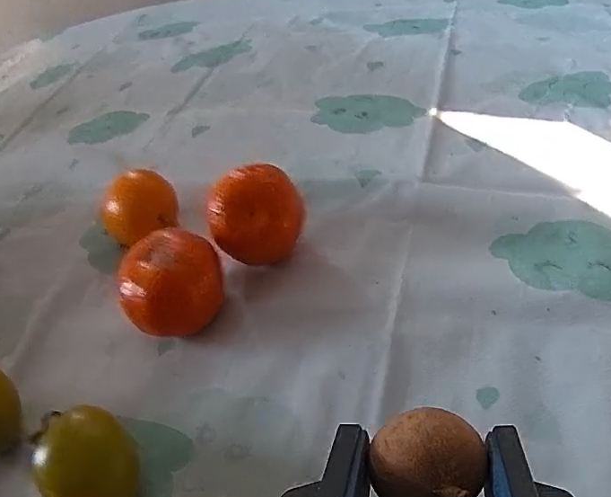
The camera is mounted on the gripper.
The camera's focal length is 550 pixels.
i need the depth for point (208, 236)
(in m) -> The range from the camera to point (208, 236) is 0.250 meters.
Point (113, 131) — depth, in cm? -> The range from the camera to point (113, 131) is 35.9 centimeters.
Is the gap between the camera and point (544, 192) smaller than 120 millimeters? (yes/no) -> no
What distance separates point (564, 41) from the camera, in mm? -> Measured from the camera, point (564, 41) is 338 millimeters away.
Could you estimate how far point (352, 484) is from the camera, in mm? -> Point (352, 484) sits 94 millimeters from the camera.
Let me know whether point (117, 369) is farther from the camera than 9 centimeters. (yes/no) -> yes
